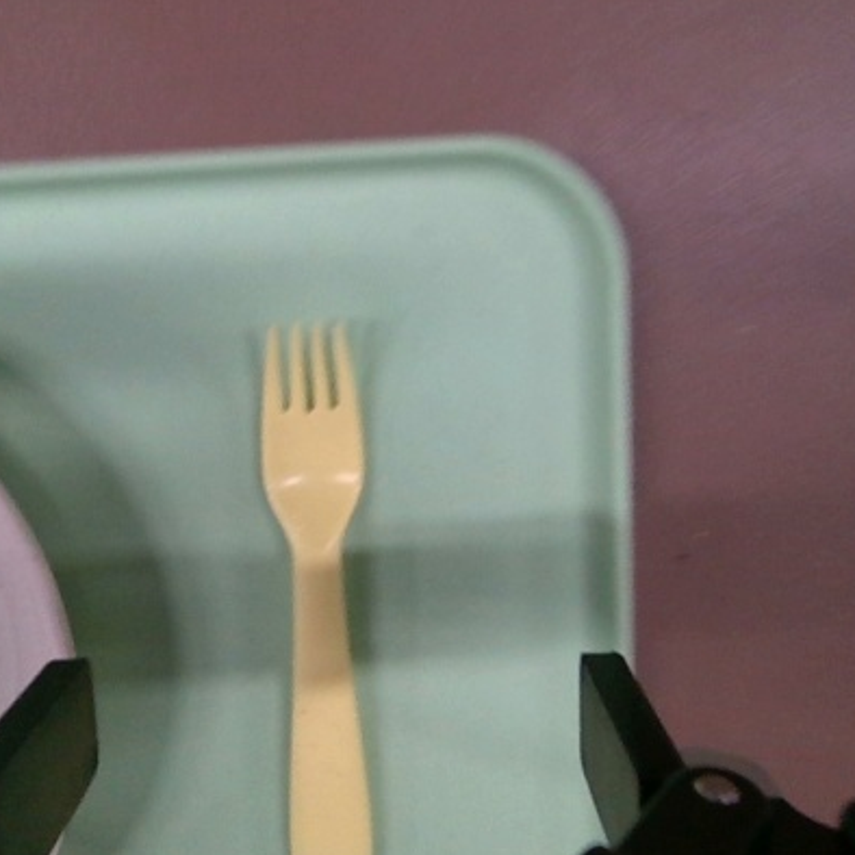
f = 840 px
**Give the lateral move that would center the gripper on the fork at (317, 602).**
left by 0.9 cm

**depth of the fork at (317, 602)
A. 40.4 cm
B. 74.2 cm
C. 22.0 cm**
C

